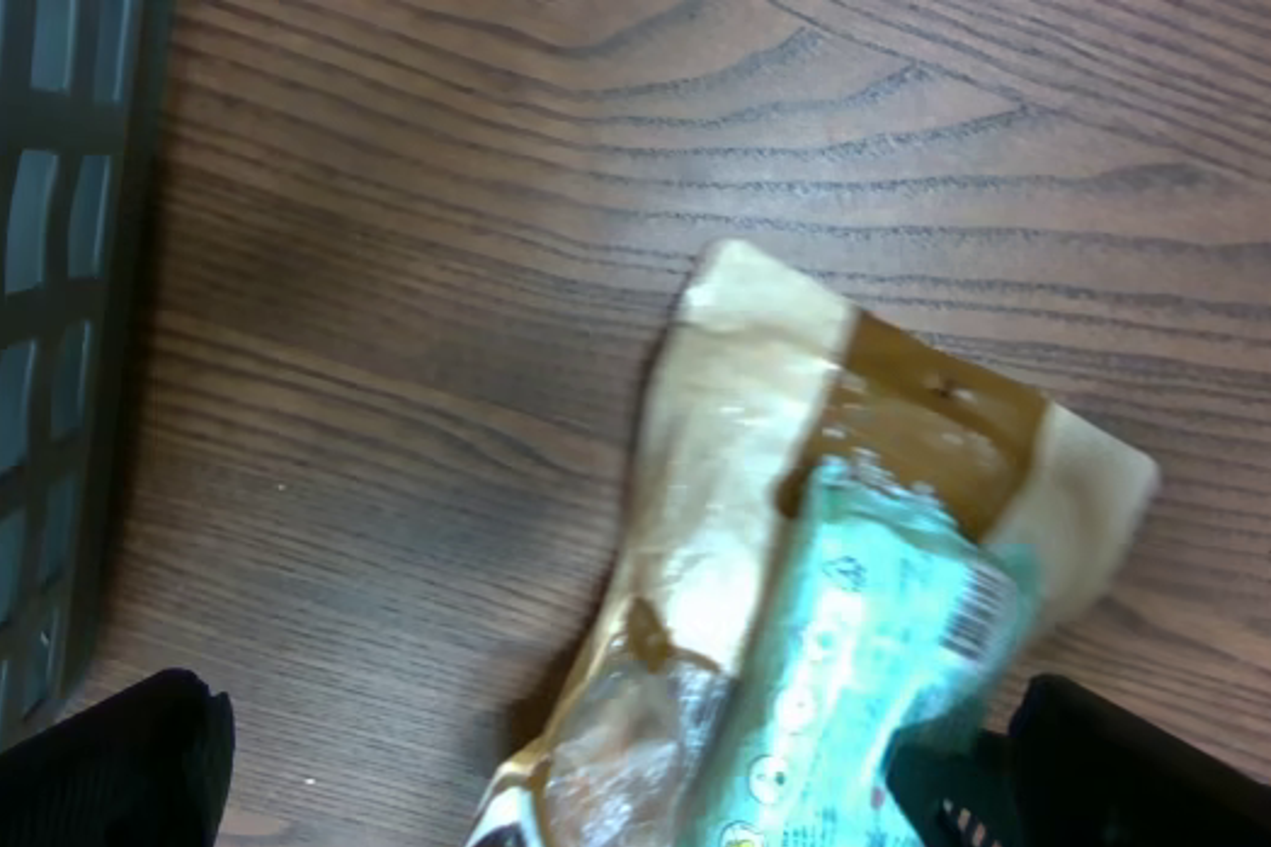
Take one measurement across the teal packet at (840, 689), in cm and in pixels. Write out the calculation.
True size ≈ 6.3 cm
Edge pixels: (750, 655), (971, 738)
Size in the image = √((971 - 750)² + (738 - 655)²) = 236 px
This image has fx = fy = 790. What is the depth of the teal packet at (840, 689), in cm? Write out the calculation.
Depth = focal length · true size / size in the image = 790 · 6.3 / 236 = 21.1 cm
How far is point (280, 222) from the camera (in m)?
0.215
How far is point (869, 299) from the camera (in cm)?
22.4
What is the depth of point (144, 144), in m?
0.200
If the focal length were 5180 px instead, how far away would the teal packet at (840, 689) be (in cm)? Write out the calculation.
Depth = focal length · true size / size in the image = 5180 · 6.3 / 236 = 138.3 cm
